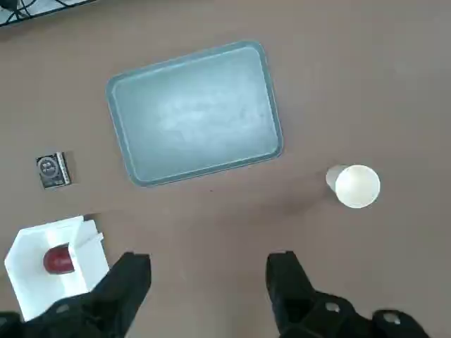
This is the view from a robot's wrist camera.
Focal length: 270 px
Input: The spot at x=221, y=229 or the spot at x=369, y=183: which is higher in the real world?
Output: spot at x=369, y=183
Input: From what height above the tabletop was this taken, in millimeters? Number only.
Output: 597
